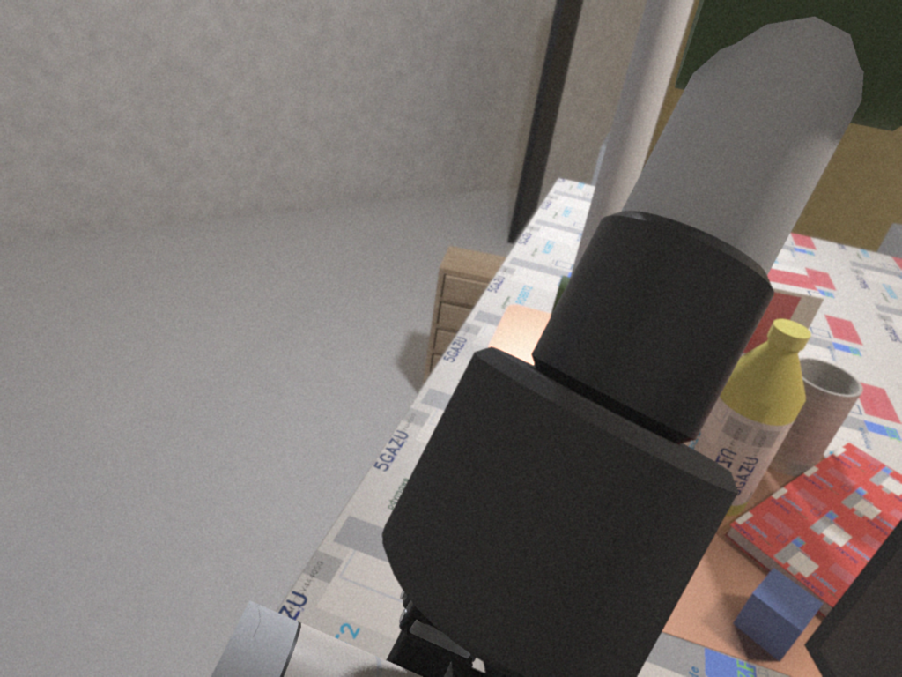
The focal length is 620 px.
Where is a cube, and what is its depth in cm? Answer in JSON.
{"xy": [777, 613], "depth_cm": 46.1}
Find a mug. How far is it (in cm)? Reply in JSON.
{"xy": [816, 415], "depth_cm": 61.5}
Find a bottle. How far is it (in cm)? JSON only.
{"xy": [756, 409], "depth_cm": 52.8}
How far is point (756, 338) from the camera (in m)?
0.589
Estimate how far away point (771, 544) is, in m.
0.550
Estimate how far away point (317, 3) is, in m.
2.747
